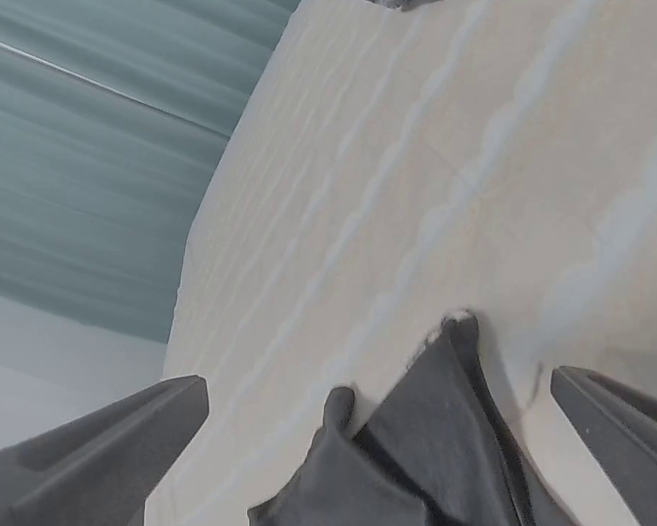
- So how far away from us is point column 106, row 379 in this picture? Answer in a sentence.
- It's about 223.0 cm away.
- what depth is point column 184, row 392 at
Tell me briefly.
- 9.1 cm from the camera.
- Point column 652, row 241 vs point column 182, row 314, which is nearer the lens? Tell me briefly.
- Should be point column 652, row 241.
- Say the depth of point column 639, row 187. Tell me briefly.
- Close to 9.5 cm.
